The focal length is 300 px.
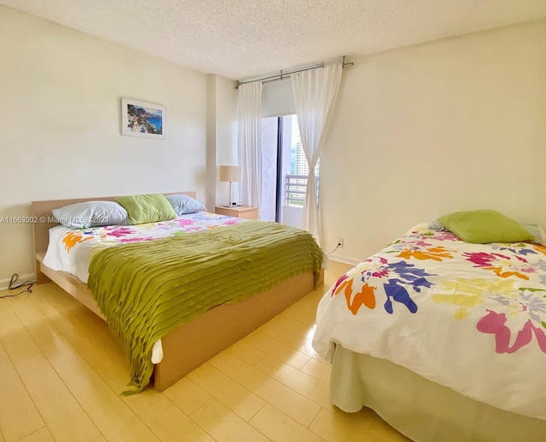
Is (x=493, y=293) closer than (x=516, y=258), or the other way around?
(x=493, y=293)

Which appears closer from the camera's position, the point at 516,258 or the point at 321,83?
the point at 516,258

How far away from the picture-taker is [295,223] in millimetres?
4476

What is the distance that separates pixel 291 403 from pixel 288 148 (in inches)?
141

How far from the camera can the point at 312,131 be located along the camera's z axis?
3.76 meters

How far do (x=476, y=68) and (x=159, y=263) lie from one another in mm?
3218

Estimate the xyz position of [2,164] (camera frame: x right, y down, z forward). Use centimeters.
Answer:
(-235, -49, 258)

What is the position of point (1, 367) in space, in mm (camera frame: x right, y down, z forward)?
(-1549, 838, 1697)

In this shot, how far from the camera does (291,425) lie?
1.38m

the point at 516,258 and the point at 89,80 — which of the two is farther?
the point at 89,80

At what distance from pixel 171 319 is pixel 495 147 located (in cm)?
306

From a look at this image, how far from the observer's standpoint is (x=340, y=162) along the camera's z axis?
3678 millimetres

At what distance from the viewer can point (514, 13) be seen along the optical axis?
2.39 m

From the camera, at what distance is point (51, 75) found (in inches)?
110

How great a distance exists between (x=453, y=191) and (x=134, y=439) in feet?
10.5

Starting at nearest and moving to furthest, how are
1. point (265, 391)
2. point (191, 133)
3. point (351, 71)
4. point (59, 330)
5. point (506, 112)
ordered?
point (265, 391)
point (59, 330)
point (506, 112)
point (351, 71)
point (191, 133)

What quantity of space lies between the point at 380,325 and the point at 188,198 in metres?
2.98

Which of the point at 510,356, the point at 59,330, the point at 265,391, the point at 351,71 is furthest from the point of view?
the point at 351,71

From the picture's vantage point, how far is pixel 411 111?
123 inches

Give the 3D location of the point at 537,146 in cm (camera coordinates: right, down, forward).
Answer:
(227, -64, 255)

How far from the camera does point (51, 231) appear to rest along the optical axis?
2682 mm

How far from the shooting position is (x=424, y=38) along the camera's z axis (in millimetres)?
2906

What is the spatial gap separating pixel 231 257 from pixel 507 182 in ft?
8.48
